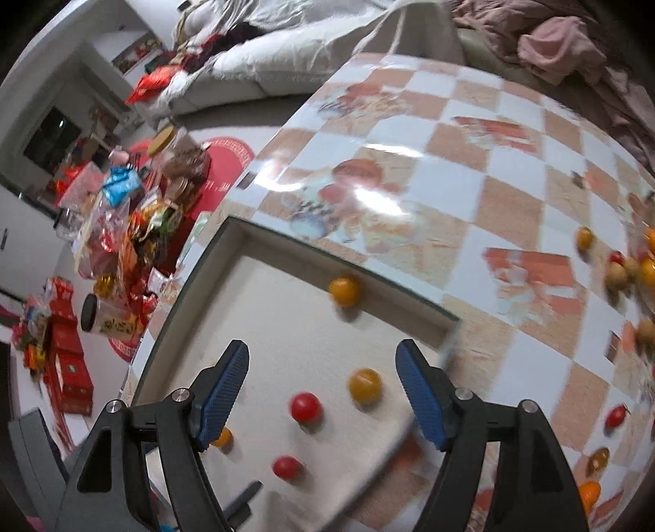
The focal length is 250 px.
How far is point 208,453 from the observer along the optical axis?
6.82 inches

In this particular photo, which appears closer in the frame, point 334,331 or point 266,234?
point 334,331

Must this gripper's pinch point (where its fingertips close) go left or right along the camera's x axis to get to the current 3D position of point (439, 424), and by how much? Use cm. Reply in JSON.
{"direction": "right", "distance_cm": 3.6}

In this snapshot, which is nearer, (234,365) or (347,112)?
(234,365)

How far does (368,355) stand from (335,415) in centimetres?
4.9

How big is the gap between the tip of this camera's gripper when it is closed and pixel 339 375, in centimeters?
5.3

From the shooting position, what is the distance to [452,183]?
193mm

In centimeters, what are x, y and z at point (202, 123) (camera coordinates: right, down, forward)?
(-93.7, -122.9, 154.3)

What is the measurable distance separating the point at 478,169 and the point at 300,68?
103.8cm

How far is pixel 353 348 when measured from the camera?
0.572 feet

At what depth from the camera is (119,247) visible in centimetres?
50.3

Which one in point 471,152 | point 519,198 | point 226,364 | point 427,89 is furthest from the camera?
point 427,89

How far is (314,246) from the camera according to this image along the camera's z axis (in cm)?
17.6

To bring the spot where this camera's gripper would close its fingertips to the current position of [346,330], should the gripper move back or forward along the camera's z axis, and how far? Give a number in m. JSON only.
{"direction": "forward", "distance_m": 0.052}

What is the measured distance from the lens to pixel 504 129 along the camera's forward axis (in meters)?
0.192

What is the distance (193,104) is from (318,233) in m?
2.025

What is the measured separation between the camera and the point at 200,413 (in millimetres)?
65

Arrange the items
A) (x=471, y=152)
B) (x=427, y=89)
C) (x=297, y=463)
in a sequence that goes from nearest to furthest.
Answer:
(x=297, y=463), (x=471, y=152), (x=427, y=89)

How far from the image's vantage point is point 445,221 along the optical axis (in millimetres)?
185

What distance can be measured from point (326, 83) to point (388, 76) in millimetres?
98

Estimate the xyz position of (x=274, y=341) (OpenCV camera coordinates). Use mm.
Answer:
(-37, 49, 194)

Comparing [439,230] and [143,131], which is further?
[143,131]

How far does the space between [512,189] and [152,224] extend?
671mm

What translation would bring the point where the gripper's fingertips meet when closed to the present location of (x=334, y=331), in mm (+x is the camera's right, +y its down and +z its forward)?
(9, 2, 54)

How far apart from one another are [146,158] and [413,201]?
37.90 inches

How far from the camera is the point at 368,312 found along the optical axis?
180 mm

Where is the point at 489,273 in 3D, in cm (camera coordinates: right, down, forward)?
(12.7, -0.4, 16.0)
